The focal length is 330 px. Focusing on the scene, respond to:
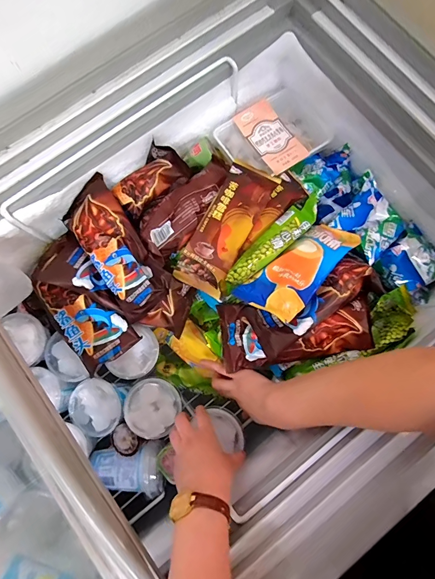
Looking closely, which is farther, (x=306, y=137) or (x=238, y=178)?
(x=306, y=137)

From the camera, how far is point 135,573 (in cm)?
31.6

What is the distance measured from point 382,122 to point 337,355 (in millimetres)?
349

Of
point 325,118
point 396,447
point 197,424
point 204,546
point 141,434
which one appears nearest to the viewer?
point 204,546

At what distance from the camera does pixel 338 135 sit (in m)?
0.571

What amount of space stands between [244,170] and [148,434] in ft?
1.385

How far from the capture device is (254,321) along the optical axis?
0.461 metres

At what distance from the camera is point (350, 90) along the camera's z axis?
0.499 metres

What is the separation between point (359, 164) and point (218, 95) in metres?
0.266

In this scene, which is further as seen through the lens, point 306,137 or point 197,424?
point 306,137

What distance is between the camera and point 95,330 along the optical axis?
50.3cm

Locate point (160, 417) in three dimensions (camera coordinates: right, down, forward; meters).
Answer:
(-0.087, 0.195, 0.505)

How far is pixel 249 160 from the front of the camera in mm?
599

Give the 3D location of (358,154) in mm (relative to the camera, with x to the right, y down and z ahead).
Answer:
(239, -230, 564)

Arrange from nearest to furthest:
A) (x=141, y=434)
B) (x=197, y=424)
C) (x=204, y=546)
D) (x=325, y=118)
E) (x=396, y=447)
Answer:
(x=204, y=546) → (x=396, y=447) → (x=197, y=424) → (x=141, y=434) → (x=325, y=118)

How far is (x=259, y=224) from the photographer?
0.495m

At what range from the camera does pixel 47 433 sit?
1.076ft

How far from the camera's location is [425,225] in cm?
54.8

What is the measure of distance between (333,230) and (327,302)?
0.132 meters

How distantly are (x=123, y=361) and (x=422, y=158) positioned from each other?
20.98 inches

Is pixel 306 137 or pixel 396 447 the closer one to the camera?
pixel 396 447

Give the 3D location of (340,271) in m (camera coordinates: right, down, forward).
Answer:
(0.173, -0.025, 0.468)

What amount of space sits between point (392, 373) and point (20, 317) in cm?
51.2
